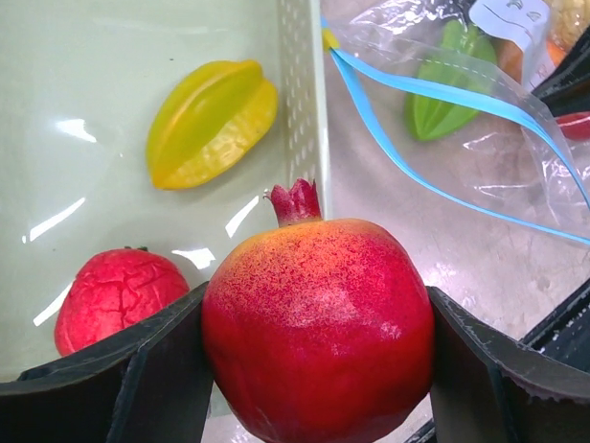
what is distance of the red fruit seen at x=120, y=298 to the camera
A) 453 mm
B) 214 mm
B
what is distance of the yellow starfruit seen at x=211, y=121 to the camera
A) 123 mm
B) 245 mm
B
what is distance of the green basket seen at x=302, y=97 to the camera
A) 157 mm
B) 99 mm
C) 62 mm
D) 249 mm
D
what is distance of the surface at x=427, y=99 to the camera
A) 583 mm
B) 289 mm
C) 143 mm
B
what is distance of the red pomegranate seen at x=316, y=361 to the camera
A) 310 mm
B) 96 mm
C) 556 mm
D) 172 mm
B
